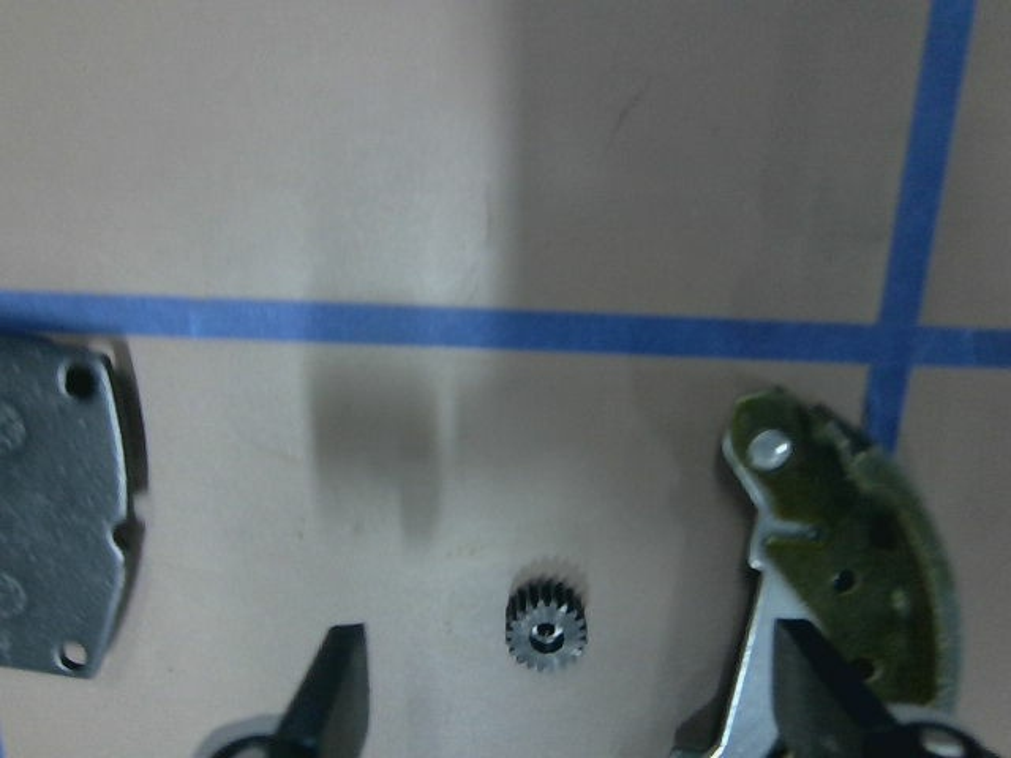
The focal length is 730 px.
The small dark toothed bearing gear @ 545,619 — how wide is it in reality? 2.2cm
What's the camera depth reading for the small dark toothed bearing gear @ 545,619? 20.6cm
